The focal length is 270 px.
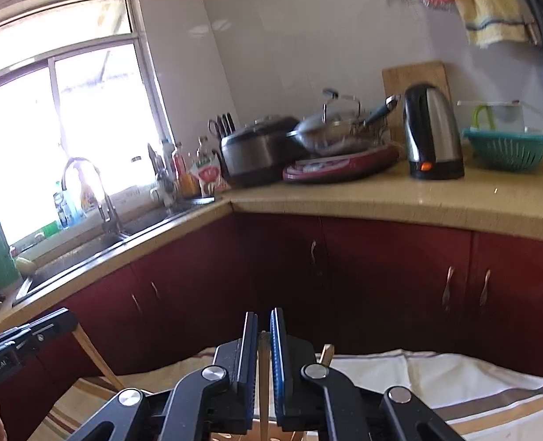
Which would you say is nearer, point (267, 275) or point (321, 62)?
point (267, 275)

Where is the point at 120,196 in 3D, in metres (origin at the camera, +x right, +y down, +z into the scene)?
(-0.752, -0.141, 1.202)

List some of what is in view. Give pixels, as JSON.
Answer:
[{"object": "chopstick", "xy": [263, 432]}]

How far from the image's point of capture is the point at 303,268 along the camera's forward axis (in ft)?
2.492

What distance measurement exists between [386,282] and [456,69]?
0.791 m

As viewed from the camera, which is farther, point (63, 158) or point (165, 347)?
point (63, 158)

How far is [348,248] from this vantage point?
60.7cm

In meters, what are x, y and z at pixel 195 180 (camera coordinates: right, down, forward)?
(-0.334, -0.182, 1.163)

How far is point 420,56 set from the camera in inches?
29.20

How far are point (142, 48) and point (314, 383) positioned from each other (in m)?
1.774

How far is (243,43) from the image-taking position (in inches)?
51.82

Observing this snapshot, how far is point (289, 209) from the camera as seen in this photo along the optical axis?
69.8 cm

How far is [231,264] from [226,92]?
1.154m

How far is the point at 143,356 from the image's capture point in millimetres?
684

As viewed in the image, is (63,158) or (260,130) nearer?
(260,130)

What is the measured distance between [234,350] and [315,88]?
126.6 cm

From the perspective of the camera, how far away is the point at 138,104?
1.305m

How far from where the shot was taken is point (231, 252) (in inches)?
35.67
